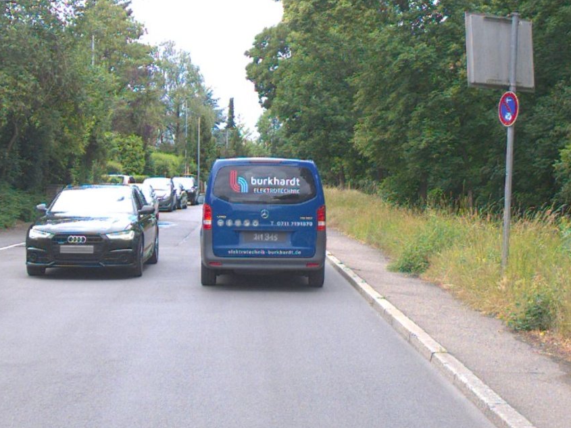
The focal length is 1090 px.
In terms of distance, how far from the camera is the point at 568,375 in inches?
343

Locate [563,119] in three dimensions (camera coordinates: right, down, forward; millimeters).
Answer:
(9287, -3003, 36344)

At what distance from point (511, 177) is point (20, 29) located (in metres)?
24.0

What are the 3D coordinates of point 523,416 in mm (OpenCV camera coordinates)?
(1516, 1234, 7005)

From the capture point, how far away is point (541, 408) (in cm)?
732

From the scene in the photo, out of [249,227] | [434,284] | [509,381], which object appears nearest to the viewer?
[509,381]

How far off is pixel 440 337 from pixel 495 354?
100 centimetres

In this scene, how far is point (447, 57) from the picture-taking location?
35858 millimetres

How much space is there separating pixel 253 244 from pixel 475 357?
627 cm

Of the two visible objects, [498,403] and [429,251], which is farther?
[429,251]

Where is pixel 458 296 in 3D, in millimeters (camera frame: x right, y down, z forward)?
(2322, 1053, 14696)

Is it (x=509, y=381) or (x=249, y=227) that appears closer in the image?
(x=509, y=381)

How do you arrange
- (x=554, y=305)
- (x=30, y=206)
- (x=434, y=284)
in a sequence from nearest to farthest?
(x=554, y=305) → (x=434, y=284) → (x=30, y=206)

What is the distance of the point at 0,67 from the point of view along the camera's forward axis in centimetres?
3253

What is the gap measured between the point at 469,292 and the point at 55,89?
85.0 feet

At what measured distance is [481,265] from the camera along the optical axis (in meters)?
14.4

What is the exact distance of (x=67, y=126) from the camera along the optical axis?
40583mm

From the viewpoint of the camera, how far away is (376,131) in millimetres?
39505

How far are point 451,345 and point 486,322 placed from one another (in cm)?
196

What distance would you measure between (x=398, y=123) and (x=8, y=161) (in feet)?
44.5

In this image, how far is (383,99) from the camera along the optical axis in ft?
131

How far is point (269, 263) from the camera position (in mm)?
15162

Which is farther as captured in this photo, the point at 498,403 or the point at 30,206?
the point at 30,206
